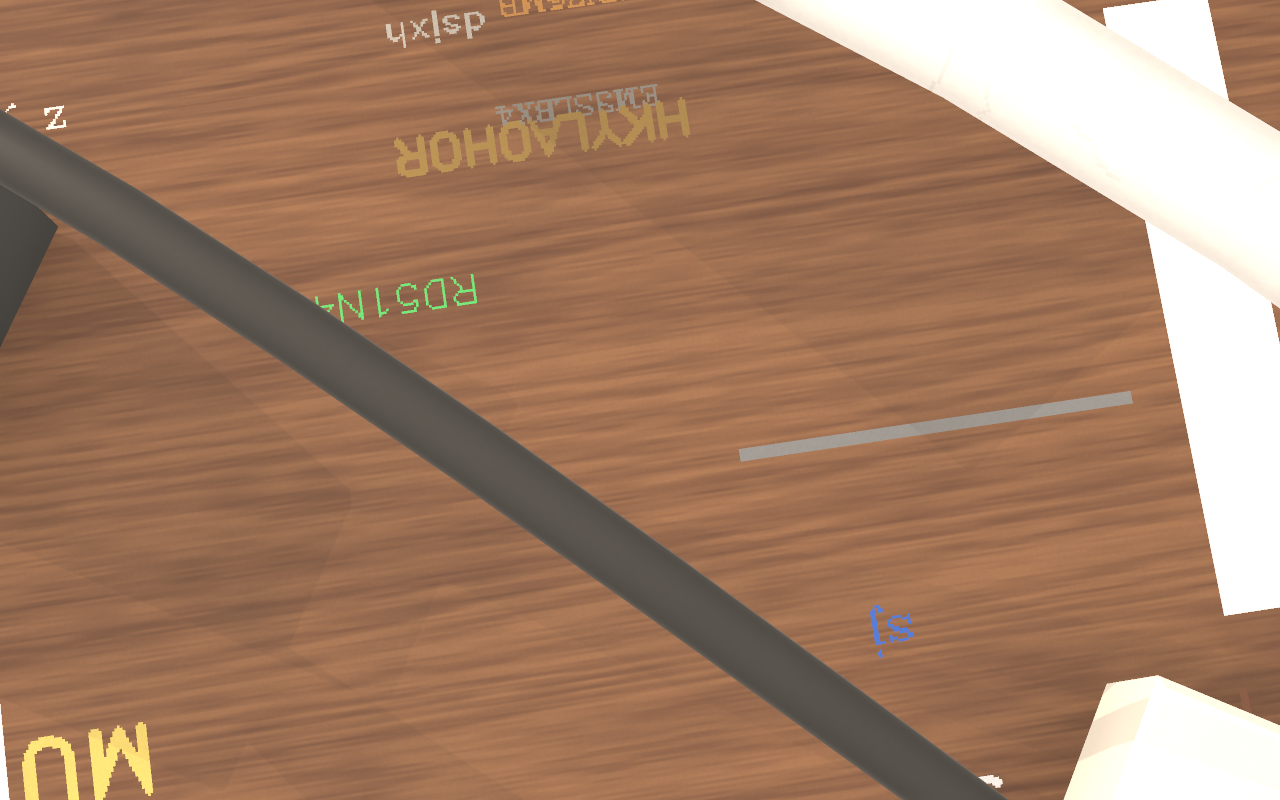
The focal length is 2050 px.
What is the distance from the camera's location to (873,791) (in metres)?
0.472

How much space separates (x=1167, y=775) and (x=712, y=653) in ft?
0.675

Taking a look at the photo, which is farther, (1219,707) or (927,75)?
(1219,707)

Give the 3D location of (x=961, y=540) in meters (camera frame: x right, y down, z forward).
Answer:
(0.076, 0.033, 0.482)

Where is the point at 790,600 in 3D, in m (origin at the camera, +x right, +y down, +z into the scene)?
(0.035, 0.047, 0.480)

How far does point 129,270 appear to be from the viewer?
1.616 feet

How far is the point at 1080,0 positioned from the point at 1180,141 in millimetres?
340

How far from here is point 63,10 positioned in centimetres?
50.4

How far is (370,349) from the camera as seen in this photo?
0.800 feet

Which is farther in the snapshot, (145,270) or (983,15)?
(145,270)

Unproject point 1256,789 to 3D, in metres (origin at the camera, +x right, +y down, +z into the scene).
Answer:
(0.127, 0.080, 0.423)

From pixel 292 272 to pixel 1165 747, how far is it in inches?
9.00

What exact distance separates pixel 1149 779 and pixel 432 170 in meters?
0.219

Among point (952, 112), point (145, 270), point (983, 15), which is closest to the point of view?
point (983, 15)

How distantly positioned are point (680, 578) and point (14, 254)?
276 mm

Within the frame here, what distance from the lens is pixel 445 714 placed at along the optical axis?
18.68 inches

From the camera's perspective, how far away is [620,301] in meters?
0.492

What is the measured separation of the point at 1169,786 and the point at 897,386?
0.116 m

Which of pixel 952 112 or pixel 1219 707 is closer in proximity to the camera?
pixel 1219 707

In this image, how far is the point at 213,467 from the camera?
484mm

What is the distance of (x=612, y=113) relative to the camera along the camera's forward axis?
50.0 cm

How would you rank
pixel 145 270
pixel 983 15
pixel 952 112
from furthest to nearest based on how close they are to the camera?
pixel 952 112 > pixel 145 270 > pixel 983 15

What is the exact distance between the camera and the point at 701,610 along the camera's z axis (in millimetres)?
248
